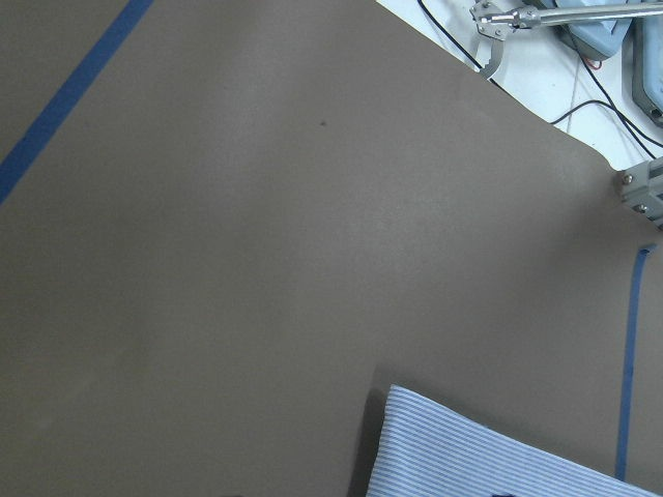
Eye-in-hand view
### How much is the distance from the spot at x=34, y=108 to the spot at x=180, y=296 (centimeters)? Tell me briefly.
Straight-line distance, the spot at x=34, y=108 to the spot at x=180, y=296: 11.3cm.

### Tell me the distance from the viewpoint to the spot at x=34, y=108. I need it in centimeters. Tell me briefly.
The z-distance from the camera to the spot at x=34, y=108 is 22.8cm.

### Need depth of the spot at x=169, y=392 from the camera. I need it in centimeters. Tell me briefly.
The z-distance from the camera to the spot at x=169, y=392 is 21.9cm.

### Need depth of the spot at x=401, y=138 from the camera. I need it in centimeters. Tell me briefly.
Looking through the camera, the spot at x=401, y=138 is about 31.9cm away.

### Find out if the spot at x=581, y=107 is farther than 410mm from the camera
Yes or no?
yes

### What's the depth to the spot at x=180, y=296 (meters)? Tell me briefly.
The camera sees the spot at x=180, y=296 at a depth of 0.232m.

